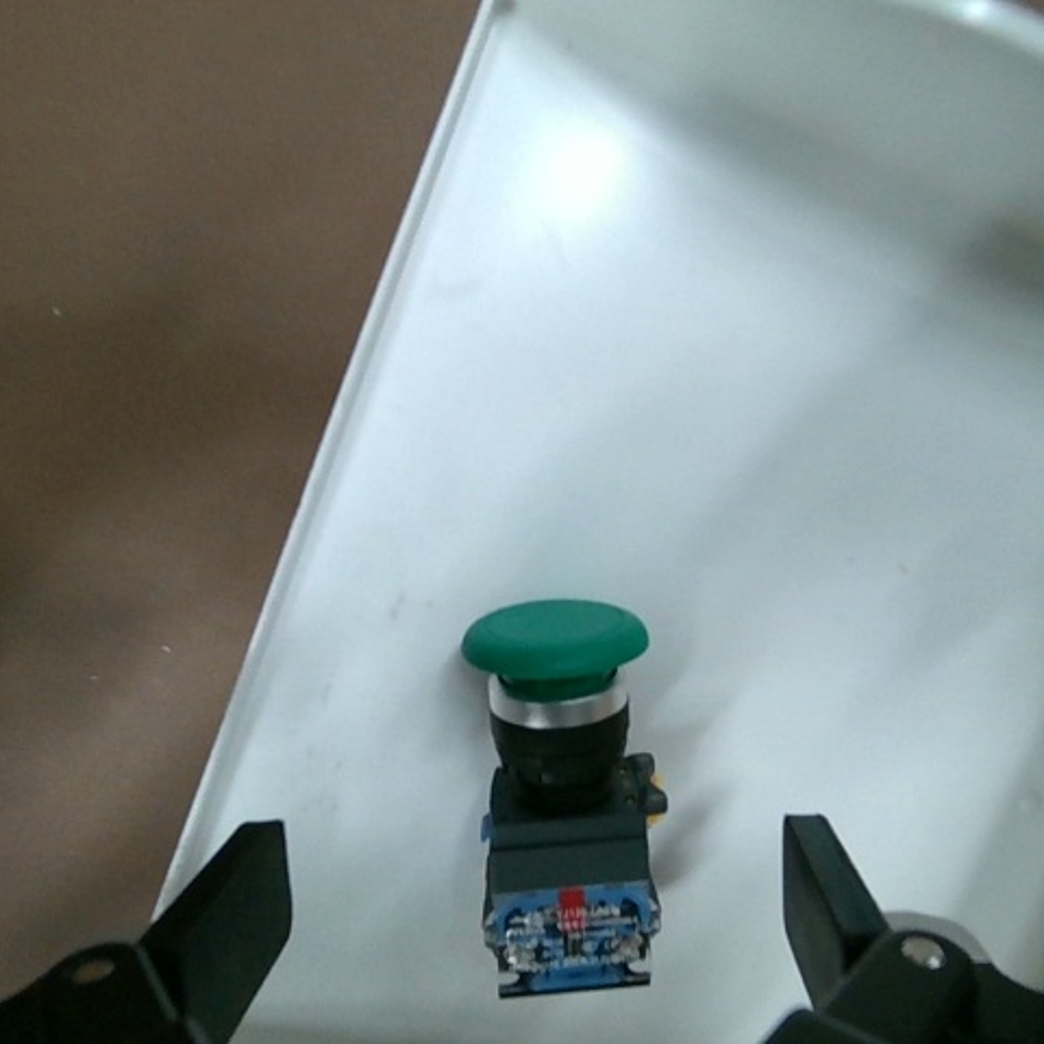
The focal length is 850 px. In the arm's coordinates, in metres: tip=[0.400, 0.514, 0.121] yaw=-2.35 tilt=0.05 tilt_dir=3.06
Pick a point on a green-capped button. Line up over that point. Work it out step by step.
Green-capped button: at (557, 644)
Where the gripper would land: (537, 766)
Offset right in the image ≈ 0.006 m
Offset up in the image ≈ 0.027 m
Image right, in the arm's axes = (cos(yaw), sin(yaw)) = (cos(-2.35), sin(-2.35)) = (-0.703, -0.711)
Image up, in the arm's axes = (-sin(yaw), cos(yaw)) = (0.711, -0.703)
Move = offset right * image right + offset up * image up = 0.006 * (-0.703, -0.711) + 0.027 * (0.711, -0.703) = (0.015, -0.023) m
Goal = tip + move = (0.400, 0.514) + (0.015, -0.023) = (0.415, 0.491) m
Length of the move = sqrt(0.015^2 + (-0.023)^2) = 0.027 m
Already lined up (within 0.02 m)? 0.027 >= 0.02, so no
